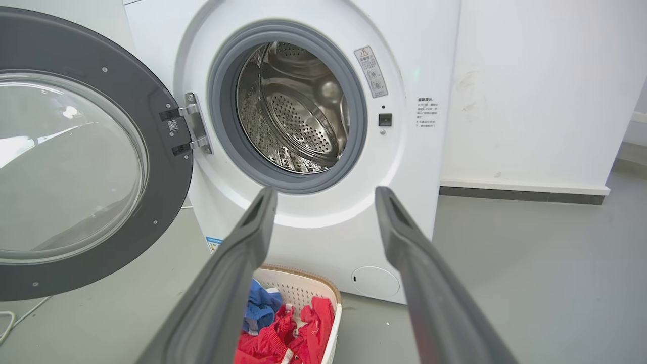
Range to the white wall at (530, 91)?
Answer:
0.808 m
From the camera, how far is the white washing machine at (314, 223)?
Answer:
0.574 m
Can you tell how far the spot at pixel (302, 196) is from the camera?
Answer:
0.566 m
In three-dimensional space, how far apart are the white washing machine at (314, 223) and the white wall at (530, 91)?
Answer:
0.851 m
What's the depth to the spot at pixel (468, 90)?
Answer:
0.867 m
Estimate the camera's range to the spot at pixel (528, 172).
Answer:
0.918 m
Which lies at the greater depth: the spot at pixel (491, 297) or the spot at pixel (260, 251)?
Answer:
the spot at pixel (491, 297)
